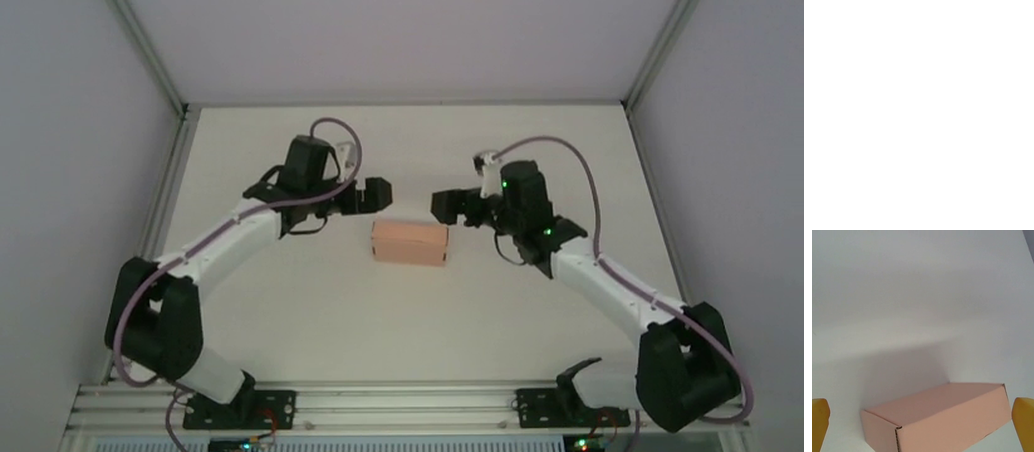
**Question:** how much further does the gripper need to advance to be level with the paper box at (943, 415)
Give it in m. Use a full sentence.
**Answer:** Only counting the approach direction, the paper box at (943, 415) is forward of the fingertip plane by 0.049 metres.

**Question:** Does the hand have to go higher or lower in its camera image to point at the paper box at (943, 415)? Use a full sentence.
**Answer:** In the wrist camera image, pointing straight at the paper box at (943, 415) requires the gripper to move down.

**Question:** How far to the left or right of where the gripper is pointing is the paper box at (943, 415)? Give it in m. Use a full sentence.
**Answer:** In the left-right direction, the paper box at (943, 415) is displaced from the claw by 0.024 metres to the right.

